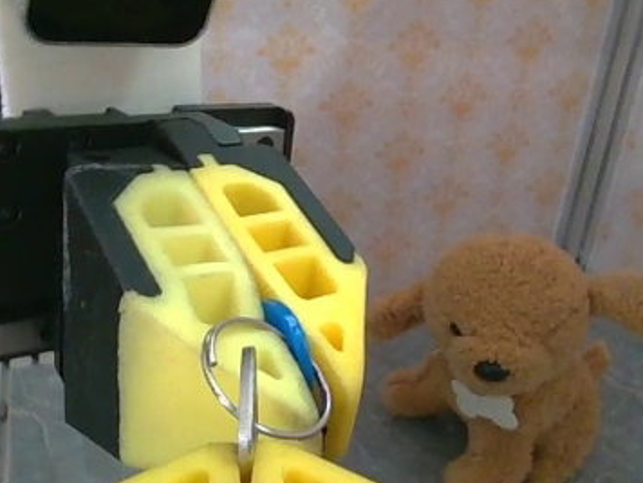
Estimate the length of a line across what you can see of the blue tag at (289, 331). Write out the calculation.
Real span ~ 1.6 cm
Edge pixels: (270, 301), (319, 377)
Span in pixels = sqrt((319 - 270)**2 + (377 - 301)**2) = 90 px
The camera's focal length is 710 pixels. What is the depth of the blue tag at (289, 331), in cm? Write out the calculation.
Distance = focal length * real span / span in pixels = 710 * 1.6 / 90 = 12.6 cm
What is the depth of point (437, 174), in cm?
83.9
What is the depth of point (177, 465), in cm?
8.3
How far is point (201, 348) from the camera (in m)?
0.116
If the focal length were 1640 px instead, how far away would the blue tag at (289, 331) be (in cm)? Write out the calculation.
Distance = focal length * real span / span in pixels = 1640 * 1.6 / 90 = 29.2 cm
